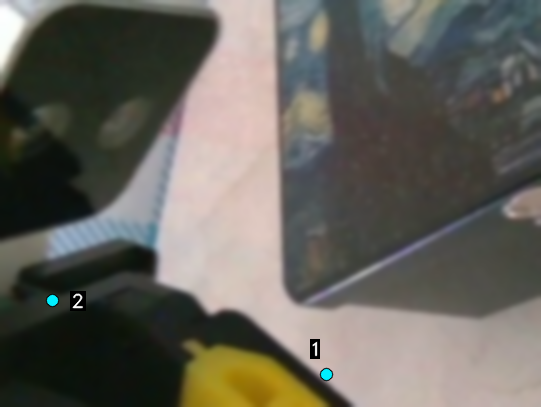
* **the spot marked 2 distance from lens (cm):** 14.7
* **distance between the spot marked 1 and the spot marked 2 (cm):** 28.5
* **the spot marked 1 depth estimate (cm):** 41.3
